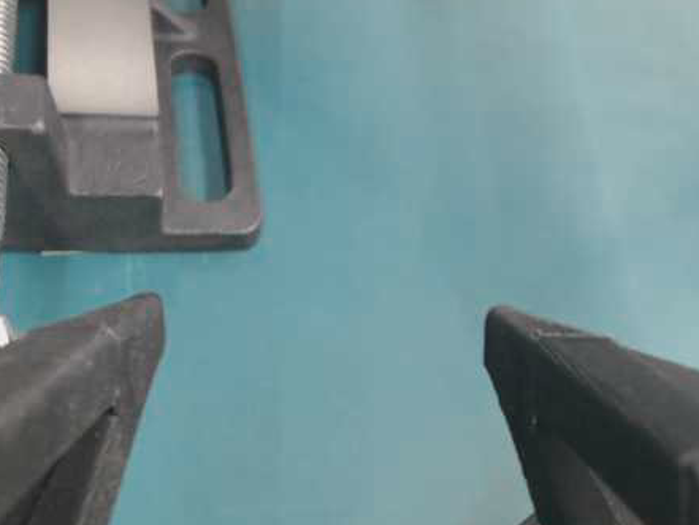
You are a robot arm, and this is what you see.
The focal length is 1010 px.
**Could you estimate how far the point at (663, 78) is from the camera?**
17.5in or so.

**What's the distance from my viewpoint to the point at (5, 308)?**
Approximately 11.8in.

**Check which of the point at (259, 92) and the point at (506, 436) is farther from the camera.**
The point at (259, 92), it's more distant.

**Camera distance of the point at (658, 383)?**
It's about 4.7in away.

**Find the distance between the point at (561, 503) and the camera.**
Its depth is about 5.3in.

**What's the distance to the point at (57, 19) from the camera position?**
Estimated at 13.2in.

